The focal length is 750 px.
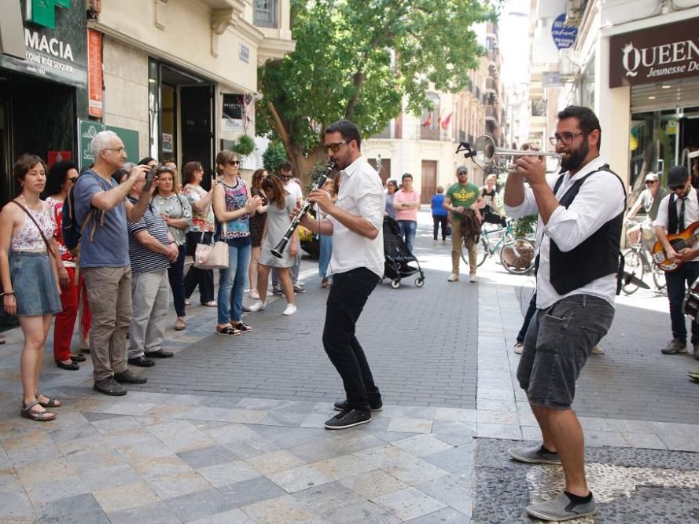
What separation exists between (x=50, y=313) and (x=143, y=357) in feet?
4.88

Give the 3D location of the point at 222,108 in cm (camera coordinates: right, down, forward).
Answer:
(-268, -324, 1569)

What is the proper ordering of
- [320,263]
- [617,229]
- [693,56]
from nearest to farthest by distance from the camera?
[617,229]
[320,263]
[693,56]

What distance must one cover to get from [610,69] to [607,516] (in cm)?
1437

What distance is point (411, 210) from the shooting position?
49.6 ft

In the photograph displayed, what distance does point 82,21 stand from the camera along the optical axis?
10047mm

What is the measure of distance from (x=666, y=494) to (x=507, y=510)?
91 cm

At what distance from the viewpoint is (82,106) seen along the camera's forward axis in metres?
10.2

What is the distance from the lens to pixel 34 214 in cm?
549

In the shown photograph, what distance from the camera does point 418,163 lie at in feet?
180

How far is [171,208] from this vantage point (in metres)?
8.03

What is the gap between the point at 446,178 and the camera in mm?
56084

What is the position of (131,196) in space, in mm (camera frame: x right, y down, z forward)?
(-1997, -606, 6838)

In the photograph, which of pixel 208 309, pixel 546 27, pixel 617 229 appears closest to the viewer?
pixel 617 229

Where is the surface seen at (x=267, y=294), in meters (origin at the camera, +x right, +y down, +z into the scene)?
(-1.21, 0.48, 11.10)

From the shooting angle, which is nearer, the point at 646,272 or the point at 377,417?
the point at 377,417

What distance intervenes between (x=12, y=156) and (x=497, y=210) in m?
11.1

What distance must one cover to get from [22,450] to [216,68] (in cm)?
1155

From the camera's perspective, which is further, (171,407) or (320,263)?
(320,263)

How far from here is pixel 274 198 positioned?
897cm

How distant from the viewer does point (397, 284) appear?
1196 cm

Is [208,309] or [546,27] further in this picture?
[546,27]

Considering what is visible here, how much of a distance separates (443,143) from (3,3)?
4991 centimetres
